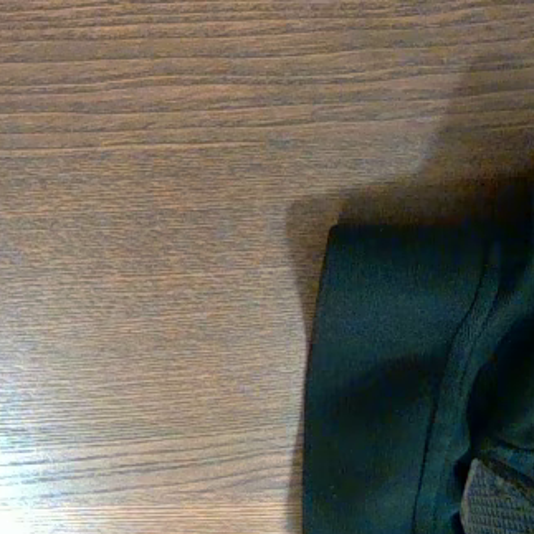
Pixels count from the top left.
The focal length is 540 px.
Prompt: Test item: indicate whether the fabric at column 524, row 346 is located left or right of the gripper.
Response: Right.

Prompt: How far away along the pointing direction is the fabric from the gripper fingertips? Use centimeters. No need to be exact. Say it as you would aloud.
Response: Twelve centimetres.

